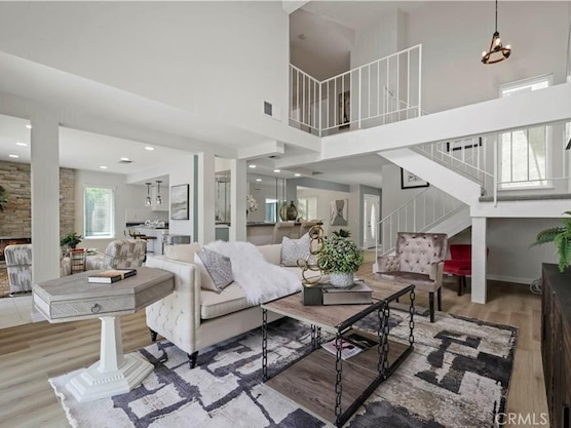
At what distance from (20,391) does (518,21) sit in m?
7.77

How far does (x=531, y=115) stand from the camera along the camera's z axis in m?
2.95

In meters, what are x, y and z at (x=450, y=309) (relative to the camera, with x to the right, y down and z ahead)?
(2.03, 1.17, 3.45)

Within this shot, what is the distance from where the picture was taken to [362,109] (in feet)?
19.1

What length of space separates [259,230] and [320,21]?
4.44 metres

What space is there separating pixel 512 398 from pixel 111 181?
9498mm

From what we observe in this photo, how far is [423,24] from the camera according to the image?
5.71 metres

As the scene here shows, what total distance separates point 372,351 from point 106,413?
1816 mm

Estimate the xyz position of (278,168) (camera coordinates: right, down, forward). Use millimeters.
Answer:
(-133, -962, 6078)

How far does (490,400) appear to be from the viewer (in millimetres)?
1719

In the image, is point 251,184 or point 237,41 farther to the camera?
point 251,184

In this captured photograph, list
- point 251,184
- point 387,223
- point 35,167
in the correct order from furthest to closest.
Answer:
point 251,184
point 387,223
point 35,167

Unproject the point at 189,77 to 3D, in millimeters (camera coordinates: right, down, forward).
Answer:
(-1031, -1475, 3120)

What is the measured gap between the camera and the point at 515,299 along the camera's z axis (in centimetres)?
381

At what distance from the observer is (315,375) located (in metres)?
1.94

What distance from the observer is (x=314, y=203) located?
11.0m

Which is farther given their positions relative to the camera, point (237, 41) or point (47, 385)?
point (237, 41)

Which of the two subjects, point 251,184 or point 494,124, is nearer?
point 494,124

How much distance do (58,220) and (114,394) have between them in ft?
7.20

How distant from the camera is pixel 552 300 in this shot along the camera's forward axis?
5.13ft

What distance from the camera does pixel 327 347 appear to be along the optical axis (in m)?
2.21

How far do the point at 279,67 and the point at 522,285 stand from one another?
5.17 m

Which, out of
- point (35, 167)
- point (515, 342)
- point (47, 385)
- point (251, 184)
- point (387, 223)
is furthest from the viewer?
point (251, 184)
